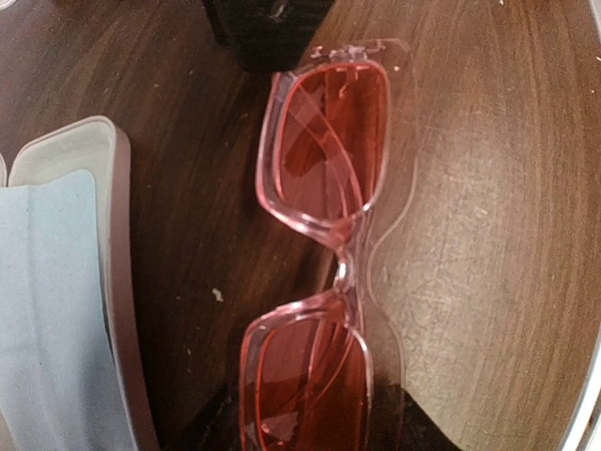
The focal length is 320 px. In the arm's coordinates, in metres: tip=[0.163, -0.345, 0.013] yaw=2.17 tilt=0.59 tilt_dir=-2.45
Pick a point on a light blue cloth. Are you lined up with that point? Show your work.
Light blue cloth: at (61, 404)
Going straight down, the gripper lands at: (312, 395)
Error right in the picture: about -0.099 m
Error up in the picture: about -0.016 m
Picture right, in the arm's axes = (cos(yaw), sin(yaw)) = (cos(2.17), sin(2.17)) = (-0.564, 0.826)
Picture up, in the arm's axes = (-sin(yaw), cos(yaw)) = (-0.826, -0.564)
Move = error right * picture right + error up * picture up = -0.099 * (-0.564, 0.826) + (-0.016) * (-0.826, -0.564) = (0.069, -0.073) m
Target = tip + move = (0.163, -0.345) + (0.069, -0.073) = (0.232, -0.418) m
Distance to move = sqrt(0.069^2 + (-0.073)^2) = 0.100 m
Lined up (within 0.02 m)? 0.100 >= 0.02, so no
